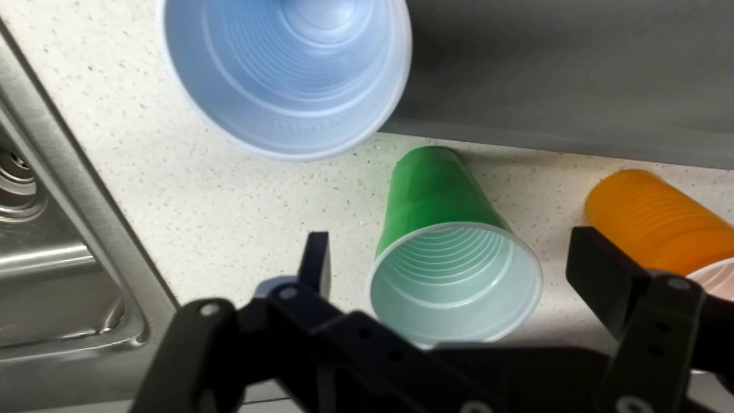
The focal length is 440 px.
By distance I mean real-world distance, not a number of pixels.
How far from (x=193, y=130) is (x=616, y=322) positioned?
0.923 ft

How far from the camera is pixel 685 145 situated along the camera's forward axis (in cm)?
30.4

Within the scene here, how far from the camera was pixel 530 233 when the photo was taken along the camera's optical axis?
36.0 cm

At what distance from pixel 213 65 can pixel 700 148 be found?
31.7 centimetres

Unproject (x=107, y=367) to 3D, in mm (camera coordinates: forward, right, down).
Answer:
(464, -269, 167)

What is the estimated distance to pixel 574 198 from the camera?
1.120 feet

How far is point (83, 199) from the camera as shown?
0.344 m

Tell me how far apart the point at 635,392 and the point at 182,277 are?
0.382 m

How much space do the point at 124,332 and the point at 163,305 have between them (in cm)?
6.6

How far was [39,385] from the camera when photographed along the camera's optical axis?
0.485 m

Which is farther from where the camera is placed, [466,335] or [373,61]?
[466,335]

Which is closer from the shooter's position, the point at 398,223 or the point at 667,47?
the point at 398,223

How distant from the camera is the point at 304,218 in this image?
0.355 m

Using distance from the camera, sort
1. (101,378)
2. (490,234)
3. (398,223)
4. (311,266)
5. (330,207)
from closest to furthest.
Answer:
(311,266), (398,223), (490,234), (330,207), (101,378)

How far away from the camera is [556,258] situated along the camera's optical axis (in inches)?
14.78

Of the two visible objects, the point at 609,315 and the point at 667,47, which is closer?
the point at 609,315

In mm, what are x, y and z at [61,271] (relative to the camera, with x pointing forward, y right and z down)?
(523, -359, 76)

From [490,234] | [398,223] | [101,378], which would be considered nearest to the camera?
[398,223]

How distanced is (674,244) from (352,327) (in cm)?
23.5

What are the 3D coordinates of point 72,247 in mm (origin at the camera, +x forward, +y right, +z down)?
(521, -346, 48)

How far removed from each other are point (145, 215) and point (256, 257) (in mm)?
94

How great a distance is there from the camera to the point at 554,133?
295 millimetres

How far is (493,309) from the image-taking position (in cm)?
26.3
